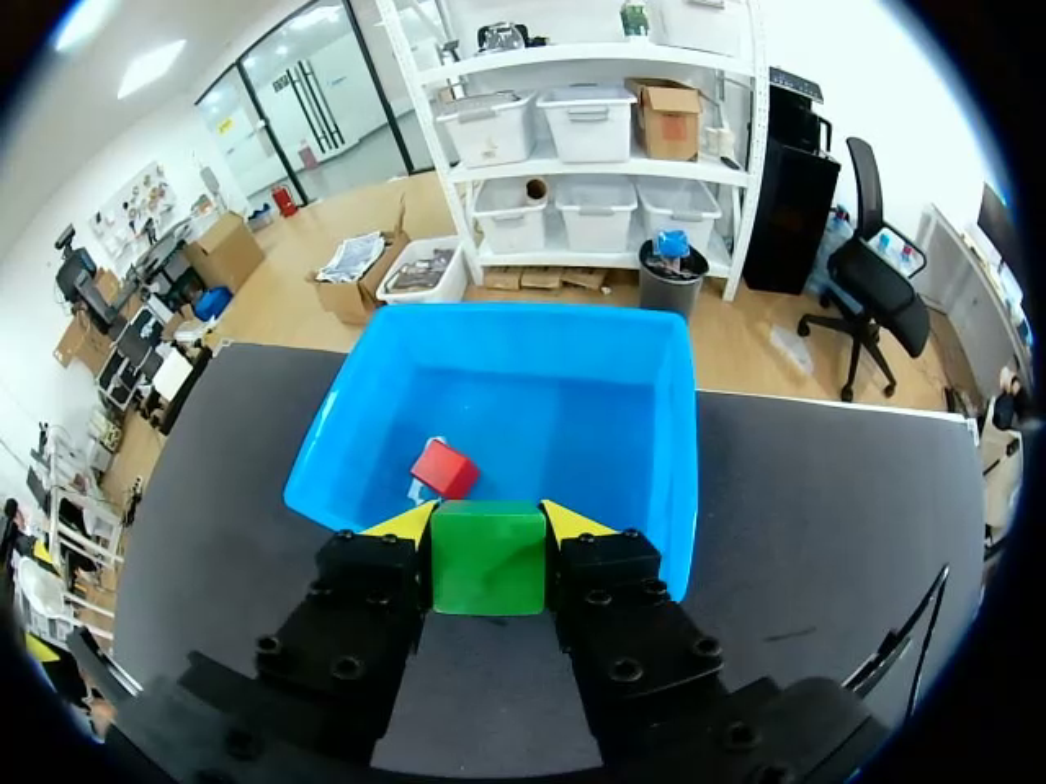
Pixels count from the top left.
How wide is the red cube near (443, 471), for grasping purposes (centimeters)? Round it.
That'd be about 4 cm.

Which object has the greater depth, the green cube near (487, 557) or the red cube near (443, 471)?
The red cube, I'd say.

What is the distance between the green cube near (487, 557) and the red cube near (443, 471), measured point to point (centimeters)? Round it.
Roughly 12 cm.

